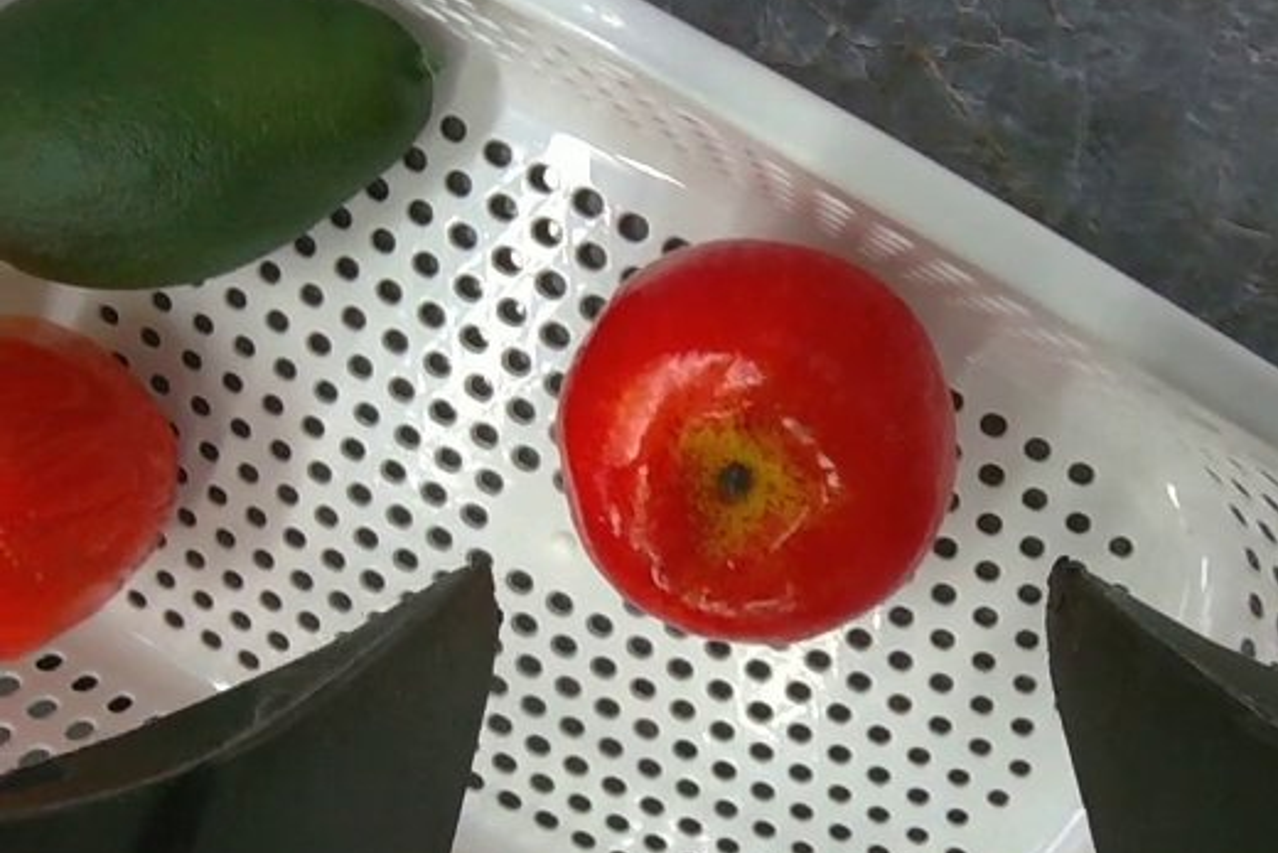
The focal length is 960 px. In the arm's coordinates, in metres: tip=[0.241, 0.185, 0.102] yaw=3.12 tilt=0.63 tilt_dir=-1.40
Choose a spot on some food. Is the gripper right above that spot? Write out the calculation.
Food: pixel (755, 424)
Spot straight below the gripper: (784, 551)
Error right in the image ≈ -0.004 m
Error up in the image ≈ 0.023 m
Image right, in the arm's axes = (cos(yaw), sin(yaw)) = (cos(3.12), sin(3.12)) = (-1.000, 0.022)
Image up, in the arm's axes = (-sin(yaw), cos(yaw)) = (-0.022, -1.000)
Move = error right × image right + error up × image up = -0.004 × (-1.000, 0.022) + 0.023 × (-0.022, -1.000) = (0.003, -0.023) m
New position = tip + move = (0.241, 0.185) + (0.003, -0.023) = (0.244, 0.162) m
Distance to move = √(0.003² + (-0.023)²) = 0.023 m
Lined up (within 0.02 m)? 0.023 ≥ 0.02, so no
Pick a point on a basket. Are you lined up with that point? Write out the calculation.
Basket: pixel (817, 841)
Spot straight below the gripper: (784, 551)
Error right in the image ≈ -0.001 m
Error up in the image ≈ -0.110 m
Image right, in the arm's axes = (cos(yaw), sin(yaw)) = (cos(3.12), sin(3.12)) = (-1.000, 0.022)
Image up, in the arm's axes = (-sin(yaw), cos(yaw)) = (-0.022, -1.000)
Move = error right × image right + error up × image up = -0.001 × (-1.000, 0.022) + (-0.110) × (-0.022, -1.000) = (0.003, 0.110) m
New position = tip + move = (0.241, 0.185) + (0.003, 0.110) = (0.244, 0.295) m
Distance to move = √(0.003² + 0.110²) = 0.110 m
Lined up (within 0.02 m)? 0.110 ≥ 0.02, so no
